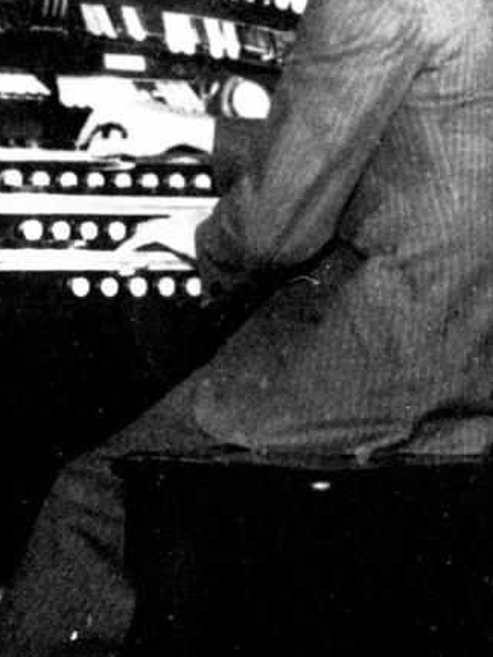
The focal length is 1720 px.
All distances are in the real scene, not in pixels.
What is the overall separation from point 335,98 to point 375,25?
0.09 metres

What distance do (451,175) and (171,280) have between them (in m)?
0.84

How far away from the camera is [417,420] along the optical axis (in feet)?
6.61

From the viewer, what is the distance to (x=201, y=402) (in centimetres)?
207

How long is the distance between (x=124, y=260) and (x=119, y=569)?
82cm

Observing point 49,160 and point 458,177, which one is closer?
point 458,177

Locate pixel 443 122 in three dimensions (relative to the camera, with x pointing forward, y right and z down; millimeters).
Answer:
(1949, 223, -233)

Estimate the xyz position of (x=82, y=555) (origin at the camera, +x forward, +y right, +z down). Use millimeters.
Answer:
(1965, -186, 259)

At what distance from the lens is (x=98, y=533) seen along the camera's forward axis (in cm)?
196

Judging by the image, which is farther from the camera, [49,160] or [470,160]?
[49,160]

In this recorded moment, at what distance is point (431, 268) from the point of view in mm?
1969

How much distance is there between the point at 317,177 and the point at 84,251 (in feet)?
2.76

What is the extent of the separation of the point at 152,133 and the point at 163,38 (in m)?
0.76

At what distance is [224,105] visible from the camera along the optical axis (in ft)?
10.1

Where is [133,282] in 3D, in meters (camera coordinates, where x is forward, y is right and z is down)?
(2.71, -0.18, -0.07)

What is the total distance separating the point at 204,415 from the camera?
206cm

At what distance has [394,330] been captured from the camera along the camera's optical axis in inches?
78.0

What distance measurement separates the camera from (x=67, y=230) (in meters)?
2.65

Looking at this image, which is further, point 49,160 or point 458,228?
point 49,160

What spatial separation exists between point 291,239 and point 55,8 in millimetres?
1263

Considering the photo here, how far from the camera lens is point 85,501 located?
1966 millimetres
